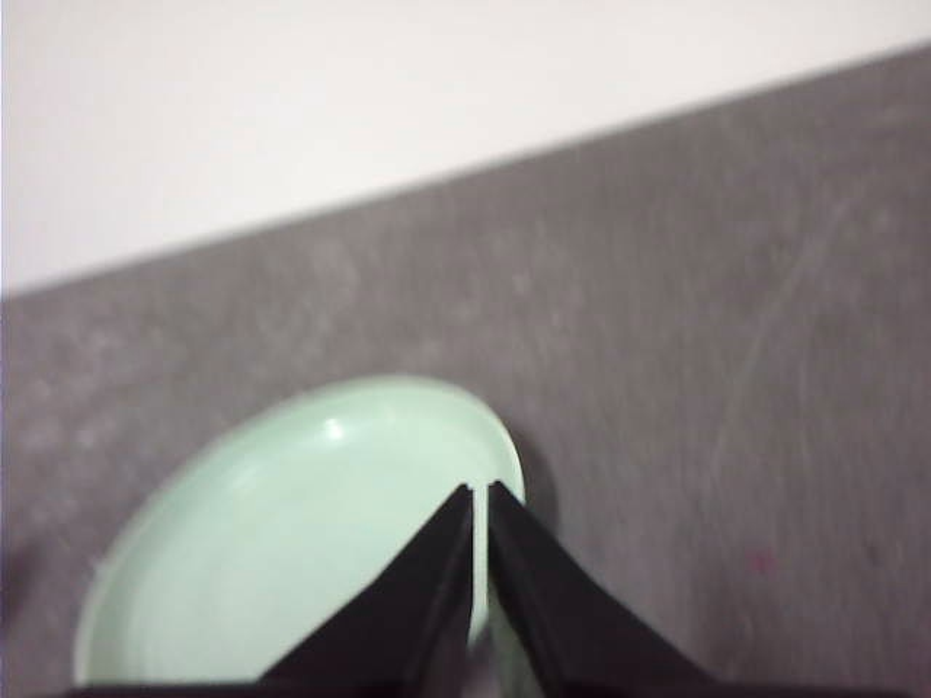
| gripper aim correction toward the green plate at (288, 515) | left: 9.6 cm, then down: 12.7 cm |
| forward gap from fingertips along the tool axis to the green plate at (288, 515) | 17.5 cm |
